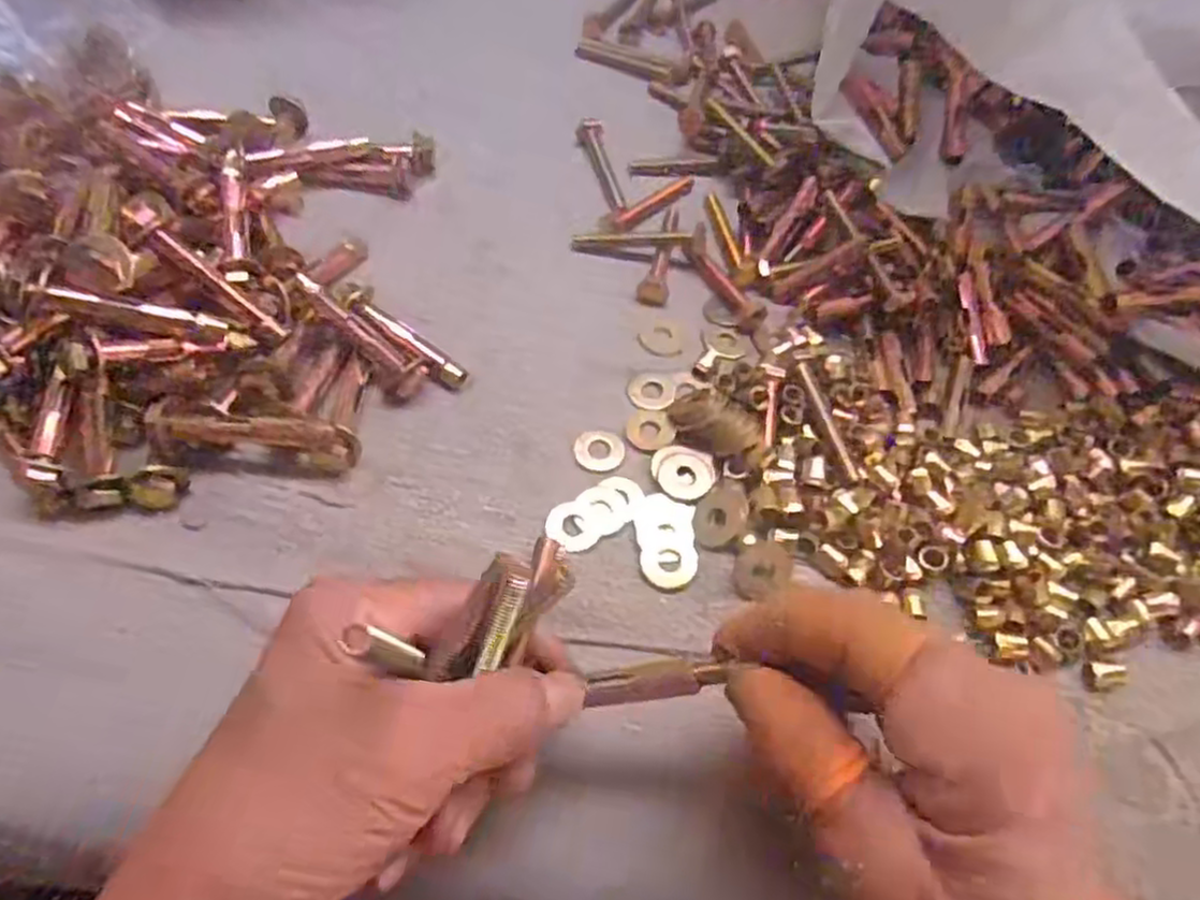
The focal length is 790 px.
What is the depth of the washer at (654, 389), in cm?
33.5
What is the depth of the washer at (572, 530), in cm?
29.5
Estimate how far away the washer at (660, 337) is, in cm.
35.2
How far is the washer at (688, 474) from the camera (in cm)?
30.7
